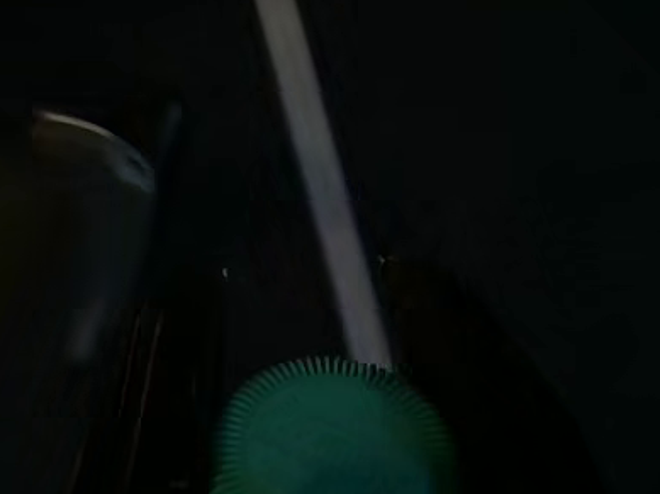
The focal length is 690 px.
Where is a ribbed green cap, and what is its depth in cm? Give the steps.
Location: (335, 482)
Edges: (216, 469), (455, 469)
Size in pixels = 455 - 216 = 239 px
True size ≈ 2.4 cm
Distance = focal length × true size / size in pixels = 690 × 2.4 / 239 = 6.9 cm
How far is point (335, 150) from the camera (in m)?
0.590
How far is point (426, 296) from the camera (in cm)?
8.7
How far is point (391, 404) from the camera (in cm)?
7.3
